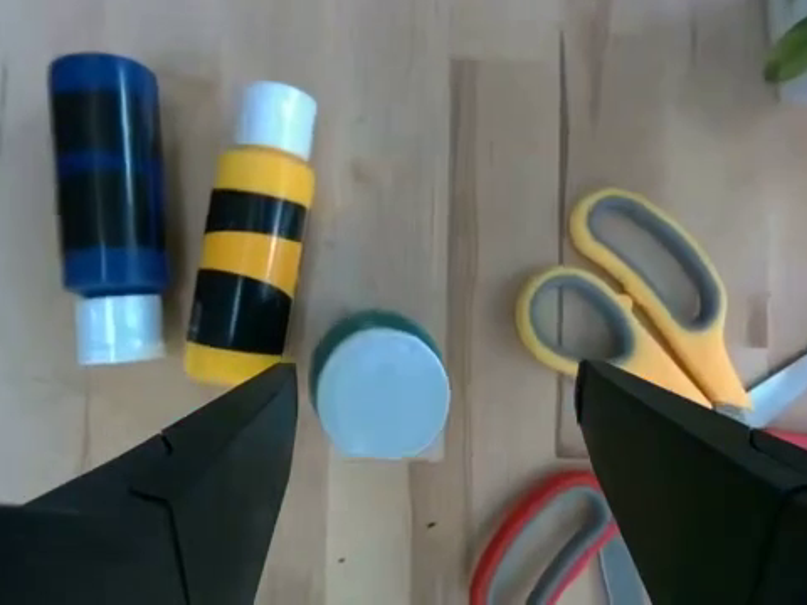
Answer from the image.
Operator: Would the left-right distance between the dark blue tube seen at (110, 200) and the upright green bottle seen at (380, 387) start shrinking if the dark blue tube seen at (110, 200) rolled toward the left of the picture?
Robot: no
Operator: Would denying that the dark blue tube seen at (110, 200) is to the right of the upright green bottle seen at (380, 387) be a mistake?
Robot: no
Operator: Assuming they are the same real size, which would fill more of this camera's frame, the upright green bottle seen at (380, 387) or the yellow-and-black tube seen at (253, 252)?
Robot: the upright green bottle
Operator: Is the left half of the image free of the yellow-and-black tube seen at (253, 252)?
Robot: no
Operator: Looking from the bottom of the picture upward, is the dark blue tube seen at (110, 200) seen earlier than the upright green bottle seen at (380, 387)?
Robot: no
